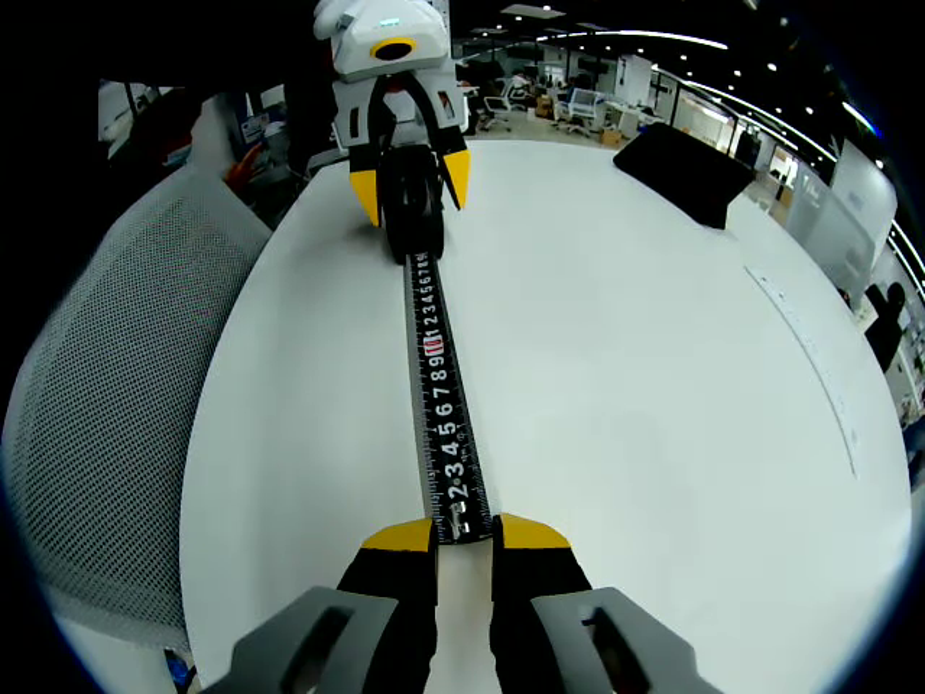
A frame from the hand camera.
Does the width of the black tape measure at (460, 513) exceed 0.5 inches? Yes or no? Yes
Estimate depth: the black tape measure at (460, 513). 0.116 meters
